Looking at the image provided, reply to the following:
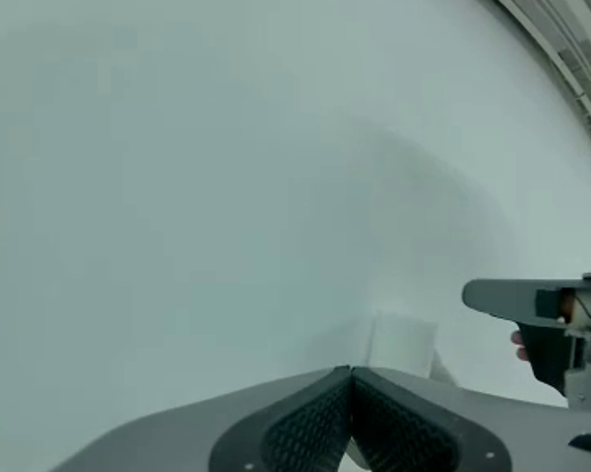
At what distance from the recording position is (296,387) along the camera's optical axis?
0.086 metres

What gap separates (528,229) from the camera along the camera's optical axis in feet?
1.379

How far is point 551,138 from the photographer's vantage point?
52.2 centimetres

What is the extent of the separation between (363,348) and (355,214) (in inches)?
7.17

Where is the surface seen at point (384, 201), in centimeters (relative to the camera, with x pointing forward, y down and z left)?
(33.9, -5.1, -12.7)

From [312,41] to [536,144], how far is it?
674mm

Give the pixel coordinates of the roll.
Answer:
(399, 343)

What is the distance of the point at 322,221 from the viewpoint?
312 mm

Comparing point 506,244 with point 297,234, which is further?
point 506,244

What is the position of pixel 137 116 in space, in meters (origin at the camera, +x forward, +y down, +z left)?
(0.276, -0.145, 0.197)

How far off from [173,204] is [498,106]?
28.83 inches

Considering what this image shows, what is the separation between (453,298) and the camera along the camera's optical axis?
1.147 feet

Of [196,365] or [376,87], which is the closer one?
[196,365]

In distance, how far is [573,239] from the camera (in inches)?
19.00

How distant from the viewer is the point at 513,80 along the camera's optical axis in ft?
1.684

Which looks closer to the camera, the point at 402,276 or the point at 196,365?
the point at 196,365

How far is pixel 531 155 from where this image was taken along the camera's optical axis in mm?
467

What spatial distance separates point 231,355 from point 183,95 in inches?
12.59
